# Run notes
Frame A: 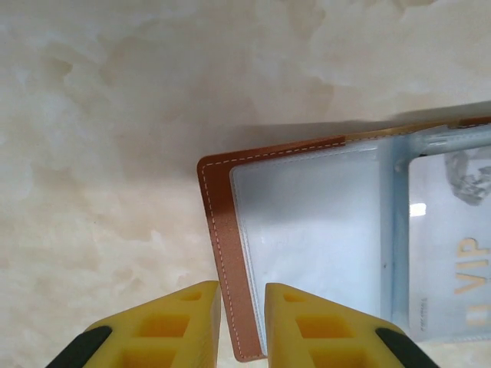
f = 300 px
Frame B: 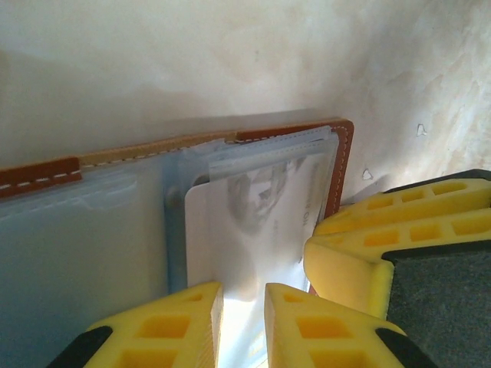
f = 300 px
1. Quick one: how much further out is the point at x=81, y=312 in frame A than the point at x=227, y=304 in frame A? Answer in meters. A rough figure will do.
About 0.03 meters.
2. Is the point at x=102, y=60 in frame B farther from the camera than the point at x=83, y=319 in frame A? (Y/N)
N.
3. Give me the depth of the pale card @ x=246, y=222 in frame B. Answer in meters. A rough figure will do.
About 0.09 meters.
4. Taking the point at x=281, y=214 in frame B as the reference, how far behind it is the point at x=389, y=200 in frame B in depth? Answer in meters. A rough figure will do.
About 0.02 meters.
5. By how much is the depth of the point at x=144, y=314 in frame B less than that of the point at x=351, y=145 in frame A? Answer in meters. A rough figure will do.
0.05 meters.
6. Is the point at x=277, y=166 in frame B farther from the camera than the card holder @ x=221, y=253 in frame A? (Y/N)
N.
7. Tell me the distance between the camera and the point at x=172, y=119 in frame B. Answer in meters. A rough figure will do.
About 0.08 meters.
